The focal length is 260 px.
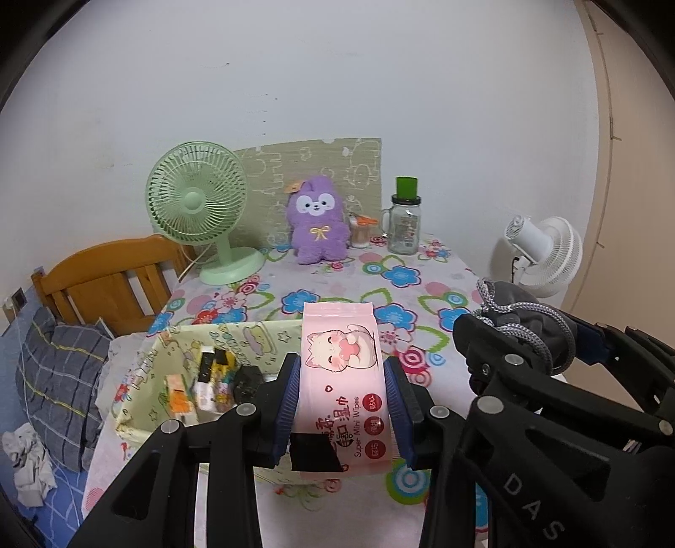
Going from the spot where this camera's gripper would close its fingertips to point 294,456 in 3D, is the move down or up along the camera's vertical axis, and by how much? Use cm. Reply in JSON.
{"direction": "down", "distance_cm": 3.2}

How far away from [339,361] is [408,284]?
0.417 meters

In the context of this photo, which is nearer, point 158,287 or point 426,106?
point 426,106

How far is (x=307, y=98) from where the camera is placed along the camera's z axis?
0.508 meters

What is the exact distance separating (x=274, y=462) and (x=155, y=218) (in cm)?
53.4

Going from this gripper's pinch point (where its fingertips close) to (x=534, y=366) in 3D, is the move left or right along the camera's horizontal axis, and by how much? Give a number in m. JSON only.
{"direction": "right", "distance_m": 0.068}

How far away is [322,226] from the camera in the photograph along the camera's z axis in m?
0.578

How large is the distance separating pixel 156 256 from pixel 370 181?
2.170 ft

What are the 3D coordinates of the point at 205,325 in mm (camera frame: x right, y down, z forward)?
(-159, 37, 277)

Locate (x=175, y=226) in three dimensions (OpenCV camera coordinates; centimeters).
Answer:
(-32.5, -13.3, 42.5)

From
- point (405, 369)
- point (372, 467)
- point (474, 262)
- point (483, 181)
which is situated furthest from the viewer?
point (474, 262)

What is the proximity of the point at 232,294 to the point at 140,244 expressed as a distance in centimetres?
40.7

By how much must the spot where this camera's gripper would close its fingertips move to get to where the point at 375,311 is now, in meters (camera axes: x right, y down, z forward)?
(0.061, -0.005, 0.313)

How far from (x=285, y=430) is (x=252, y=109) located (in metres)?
0.693

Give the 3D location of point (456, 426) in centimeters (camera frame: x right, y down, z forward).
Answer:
(3.5, 4.0, 6.5)

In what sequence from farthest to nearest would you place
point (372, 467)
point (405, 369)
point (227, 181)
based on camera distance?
point (227, 181) > point (405, 369) > point (372, 467)

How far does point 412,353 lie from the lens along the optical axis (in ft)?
1.168

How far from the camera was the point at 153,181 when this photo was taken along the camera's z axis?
364 mm

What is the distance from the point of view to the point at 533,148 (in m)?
0.617

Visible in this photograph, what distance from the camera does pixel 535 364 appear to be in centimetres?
7.0

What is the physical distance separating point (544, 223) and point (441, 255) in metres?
0.462

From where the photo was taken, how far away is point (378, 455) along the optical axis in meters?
0.093

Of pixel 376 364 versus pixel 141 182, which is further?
pixel 141 182

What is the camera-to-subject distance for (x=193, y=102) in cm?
45.1

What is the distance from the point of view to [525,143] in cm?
60.9

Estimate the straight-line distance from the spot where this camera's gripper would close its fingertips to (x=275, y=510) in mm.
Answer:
196
